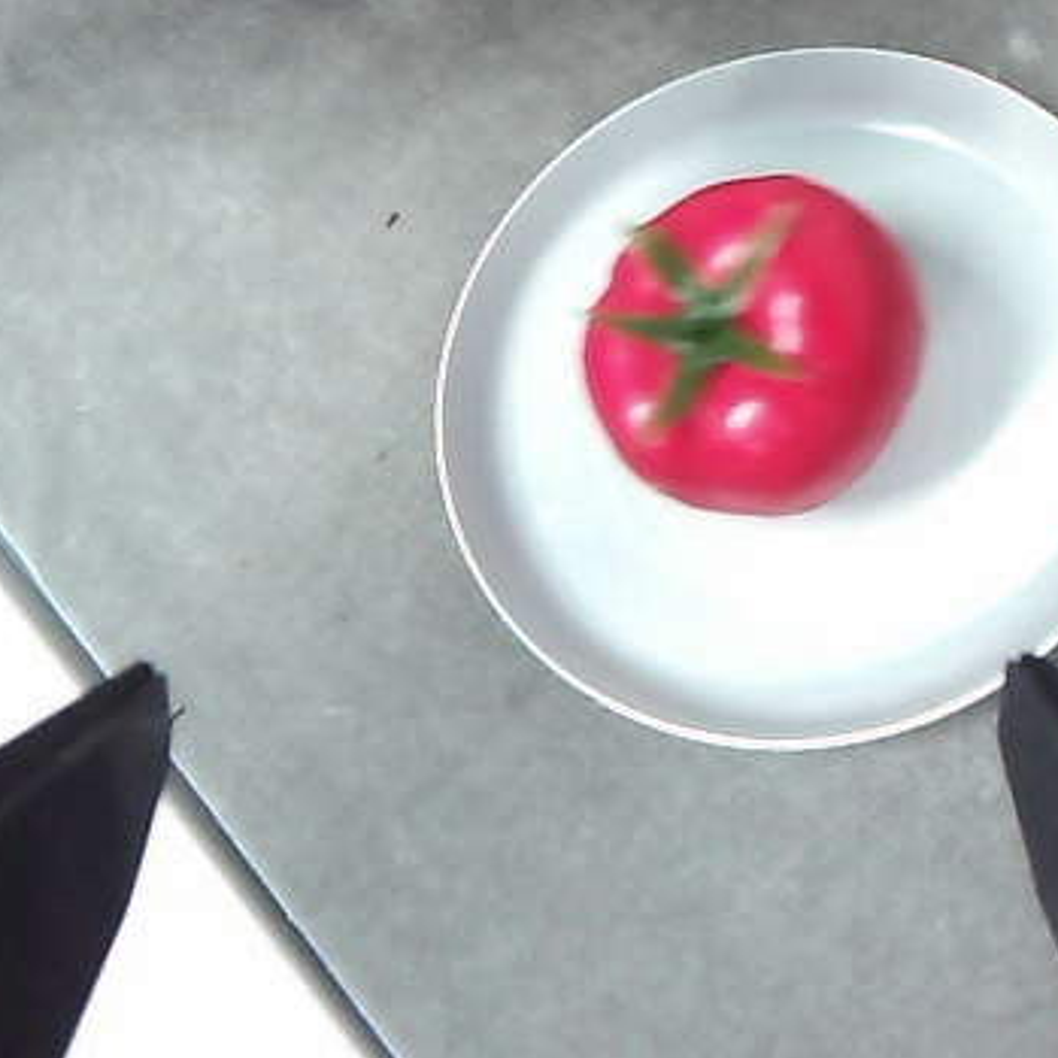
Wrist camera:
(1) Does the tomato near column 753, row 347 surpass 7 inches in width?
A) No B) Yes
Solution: A)
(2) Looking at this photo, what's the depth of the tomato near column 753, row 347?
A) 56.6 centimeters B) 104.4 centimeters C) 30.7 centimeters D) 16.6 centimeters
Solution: C)
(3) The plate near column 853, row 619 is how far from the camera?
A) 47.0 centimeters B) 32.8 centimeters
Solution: B)
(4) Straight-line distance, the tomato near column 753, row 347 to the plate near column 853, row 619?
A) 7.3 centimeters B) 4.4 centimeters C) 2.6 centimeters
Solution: A)
